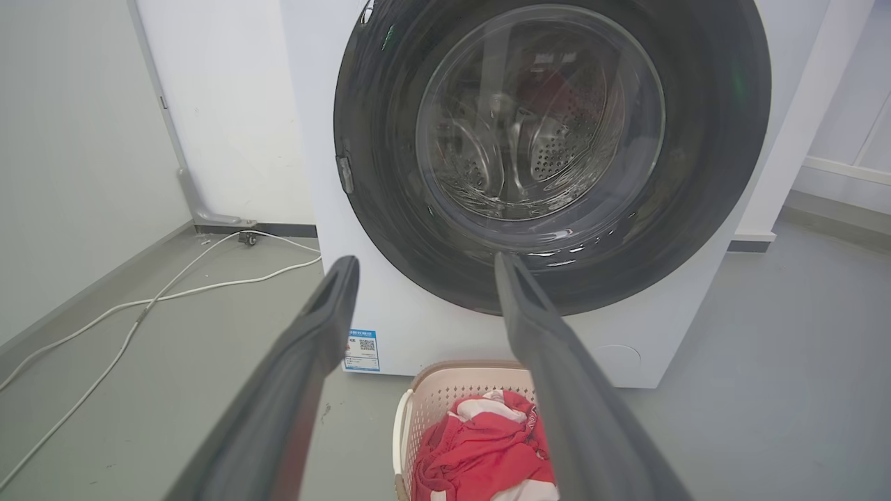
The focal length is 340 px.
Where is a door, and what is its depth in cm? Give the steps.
Location: (697, 138)
Edges: (335, 157), (757, 157)
Size in pixels = 757 - 335 = 422 px
Physical size ≈ 48.7 cm
Depth = focal length · physical size / size in pixels = 340 · 48.7 / 422 = 39.2 cm
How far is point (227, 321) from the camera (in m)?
0.84
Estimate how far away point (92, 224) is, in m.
0.83
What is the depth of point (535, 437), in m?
0.52
